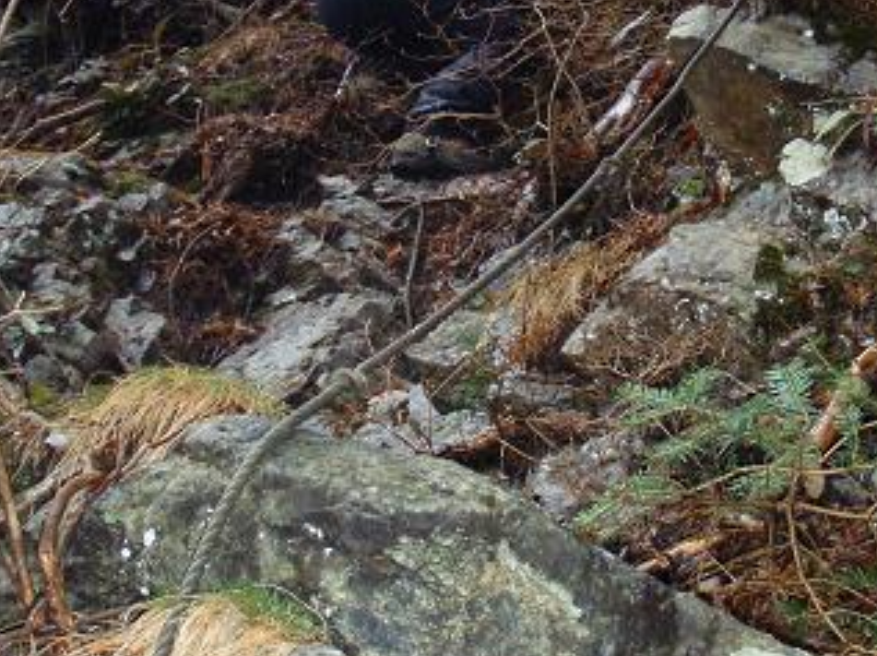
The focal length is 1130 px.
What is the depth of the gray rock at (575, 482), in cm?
338.9
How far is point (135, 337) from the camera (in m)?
4.828
